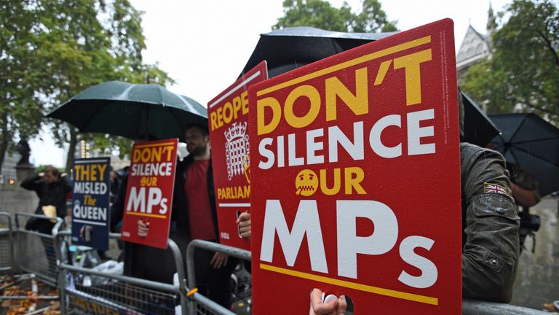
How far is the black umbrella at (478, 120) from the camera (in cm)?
232.0
